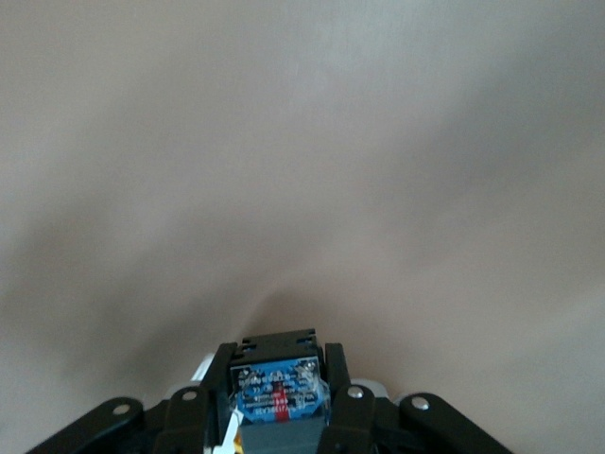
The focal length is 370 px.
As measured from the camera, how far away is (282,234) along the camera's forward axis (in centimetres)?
31.6

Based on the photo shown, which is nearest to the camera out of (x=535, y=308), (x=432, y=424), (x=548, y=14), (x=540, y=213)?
(x=432, y=424)

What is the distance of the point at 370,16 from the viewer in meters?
0.277

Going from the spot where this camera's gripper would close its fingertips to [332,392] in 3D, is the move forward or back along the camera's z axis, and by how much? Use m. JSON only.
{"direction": "back", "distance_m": 0.042}

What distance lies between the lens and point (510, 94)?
29.2 cm

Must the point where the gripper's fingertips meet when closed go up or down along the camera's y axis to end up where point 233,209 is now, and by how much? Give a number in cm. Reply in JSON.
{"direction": "up", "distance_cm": 7.6}

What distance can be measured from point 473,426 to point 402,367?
268 mm

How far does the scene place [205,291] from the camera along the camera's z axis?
12.84 inches

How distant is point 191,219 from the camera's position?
311 millimetres

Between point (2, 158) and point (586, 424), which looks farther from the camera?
point (586, 424)

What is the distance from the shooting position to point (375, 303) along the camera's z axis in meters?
0.333

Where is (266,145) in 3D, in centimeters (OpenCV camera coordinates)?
(-3.2, -6.8, 29.8)

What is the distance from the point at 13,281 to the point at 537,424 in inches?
20.47

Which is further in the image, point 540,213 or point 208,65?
point 540,213

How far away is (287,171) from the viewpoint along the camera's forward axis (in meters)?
0.303

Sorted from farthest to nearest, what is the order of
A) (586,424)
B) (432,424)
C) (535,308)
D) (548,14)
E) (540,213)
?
(586,424), (535,308), (540,213), (548,14), (432,424)

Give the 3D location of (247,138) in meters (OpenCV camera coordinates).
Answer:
(-0.047, -0.073, 0.296)

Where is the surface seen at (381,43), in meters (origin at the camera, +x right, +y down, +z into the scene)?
(0.059, -0.143, 0.282)

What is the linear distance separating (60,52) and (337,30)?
0.702ft

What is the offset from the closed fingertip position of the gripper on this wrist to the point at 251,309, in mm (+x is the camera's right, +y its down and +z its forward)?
(-37, 14, 167)

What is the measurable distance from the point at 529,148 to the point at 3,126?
0.429 metres

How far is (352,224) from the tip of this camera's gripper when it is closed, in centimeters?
17.2

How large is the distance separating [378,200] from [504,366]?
0.209 m

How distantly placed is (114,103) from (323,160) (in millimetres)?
172

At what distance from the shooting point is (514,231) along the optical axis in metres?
0.319

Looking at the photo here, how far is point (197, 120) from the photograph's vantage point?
292mm

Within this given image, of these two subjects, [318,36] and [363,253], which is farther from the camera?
[363,253]
